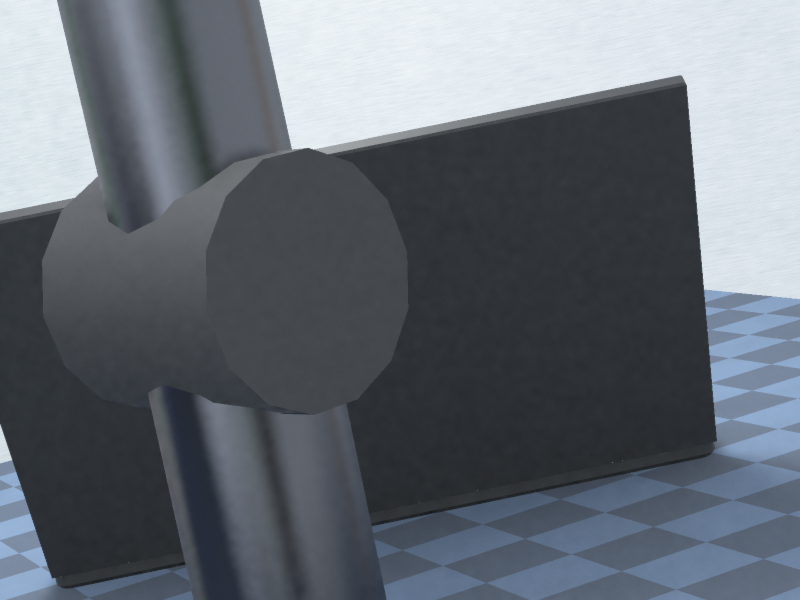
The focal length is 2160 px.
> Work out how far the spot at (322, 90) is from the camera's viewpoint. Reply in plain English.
I'd estimate 3.34m.
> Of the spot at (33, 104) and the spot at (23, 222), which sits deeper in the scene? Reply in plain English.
That's the spot at (33, 104).
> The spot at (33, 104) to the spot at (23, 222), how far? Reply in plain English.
Around 2.52m, point to point.
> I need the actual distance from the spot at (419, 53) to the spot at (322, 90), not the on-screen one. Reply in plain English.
Roughly 0.16m.
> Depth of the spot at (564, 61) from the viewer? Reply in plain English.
3.33m.
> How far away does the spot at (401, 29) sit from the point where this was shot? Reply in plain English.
Close to 3.32m.
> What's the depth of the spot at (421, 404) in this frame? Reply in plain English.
The camera is 0.95m from the spot at (421, 404).
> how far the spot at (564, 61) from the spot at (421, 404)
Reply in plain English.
That's roughly 2.43m.
